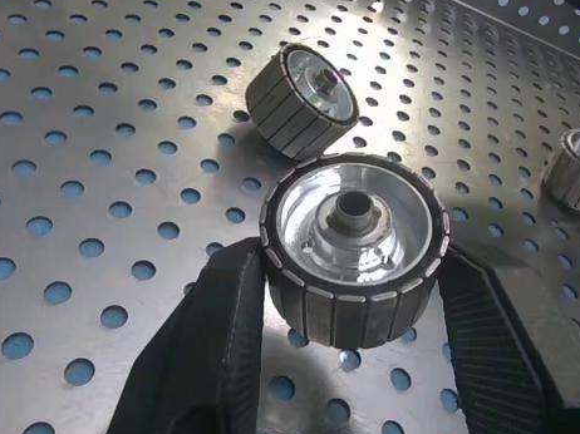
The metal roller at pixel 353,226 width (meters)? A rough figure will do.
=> 0.03 m.
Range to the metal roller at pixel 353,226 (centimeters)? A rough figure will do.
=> 9 cm.
